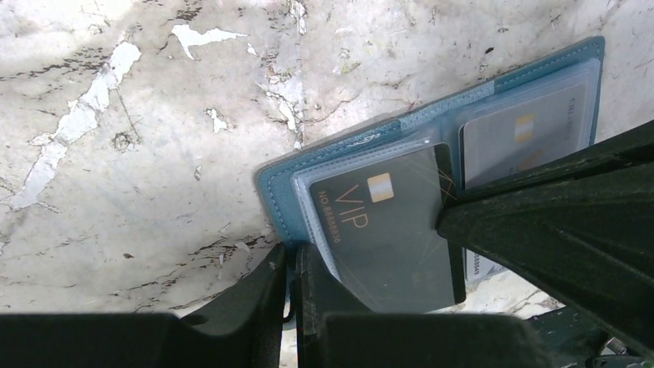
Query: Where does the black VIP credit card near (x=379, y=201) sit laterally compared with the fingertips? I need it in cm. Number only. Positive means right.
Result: 3.5
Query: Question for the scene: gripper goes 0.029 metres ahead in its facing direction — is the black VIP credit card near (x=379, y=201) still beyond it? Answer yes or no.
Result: No.
